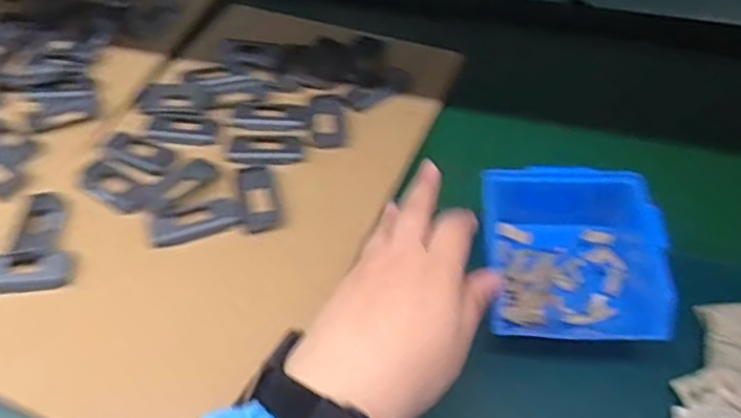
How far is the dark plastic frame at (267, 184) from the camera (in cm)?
58.5
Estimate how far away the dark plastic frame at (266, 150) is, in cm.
62.0
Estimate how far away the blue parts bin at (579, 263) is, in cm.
49.9
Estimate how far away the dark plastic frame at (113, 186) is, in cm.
58.9
